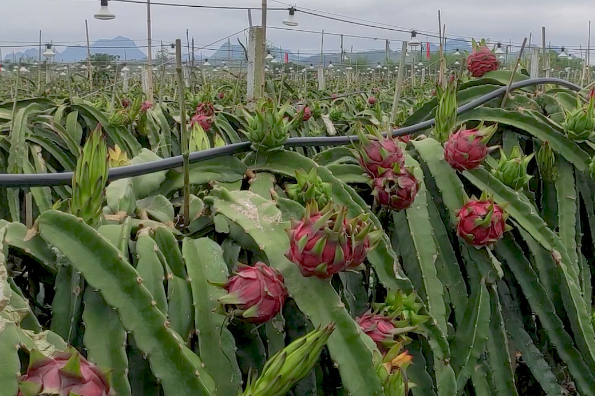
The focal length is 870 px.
Q: Give me the depth of the wooden stake at (183, 135). Report lengths in feet. Digits only.
A: 5
Q: Tell me the distance between the camera and the unripe green dragon fruit bud at (278, 376). Report lengths in feet. Digits only.
A: 5
Q: Where along the depth axis is pixel (322, 285), counting from the camera? Report lengths in feet. Digits only.
A: 5
Q: Which one is more distant from the lens: pixel (97, 338) or pixel (245, 352)?
A: pixel (245, 352)
Q: What depth does the camera see pixel (13, 371) at? Report lengths in feet. Digits only.
A: 4
